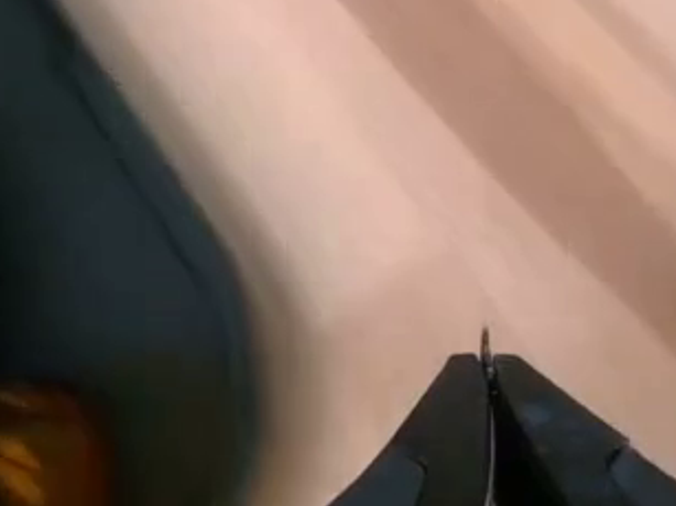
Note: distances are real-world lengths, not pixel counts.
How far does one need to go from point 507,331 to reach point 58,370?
0.150 m

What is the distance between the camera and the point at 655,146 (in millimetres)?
170

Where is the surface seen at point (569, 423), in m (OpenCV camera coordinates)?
(0.026, 0.019, 0.078)

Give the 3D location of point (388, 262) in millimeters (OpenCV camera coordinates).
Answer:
(15, 3, 199)

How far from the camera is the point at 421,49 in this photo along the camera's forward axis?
7.89 inches

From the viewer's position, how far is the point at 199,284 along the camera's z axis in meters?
0.223

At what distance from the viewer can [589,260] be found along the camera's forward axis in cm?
17.5

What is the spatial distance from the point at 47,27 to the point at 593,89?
190mm

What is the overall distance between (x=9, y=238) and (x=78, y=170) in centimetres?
3.6

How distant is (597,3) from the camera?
180mm

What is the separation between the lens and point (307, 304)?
209 millimetres

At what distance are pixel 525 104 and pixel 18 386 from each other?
0.577 ft

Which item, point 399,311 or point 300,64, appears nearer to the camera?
point 399,311

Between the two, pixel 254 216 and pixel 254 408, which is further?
pixel 254 216

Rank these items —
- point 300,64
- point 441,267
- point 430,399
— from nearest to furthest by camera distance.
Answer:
point 430,399 → point 441,267 → point 300,64

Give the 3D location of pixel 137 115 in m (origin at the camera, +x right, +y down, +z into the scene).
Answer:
(-0.064, -0.045, 0.242)

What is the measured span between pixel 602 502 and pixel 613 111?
5.42 inches

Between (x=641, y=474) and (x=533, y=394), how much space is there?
2.2 centimetres

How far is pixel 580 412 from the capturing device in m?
0.081

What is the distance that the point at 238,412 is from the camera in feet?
0.638

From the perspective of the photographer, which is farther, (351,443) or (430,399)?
(351,443)

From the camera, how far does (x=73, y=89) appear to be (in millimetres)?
255

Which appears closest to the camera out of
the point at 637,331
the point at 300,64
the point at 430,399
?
the point at 430,399
